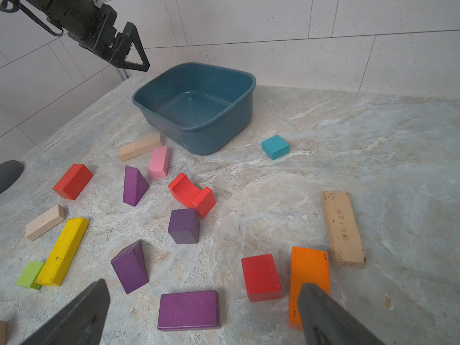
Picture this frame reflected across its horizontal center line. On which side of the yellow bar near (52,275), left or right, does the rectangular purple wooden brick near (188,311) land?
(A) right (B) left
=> A
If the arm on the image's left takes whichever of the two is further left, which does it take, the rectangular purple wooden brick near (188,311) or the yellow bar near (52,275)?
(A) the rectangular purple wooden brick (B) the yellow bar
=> B
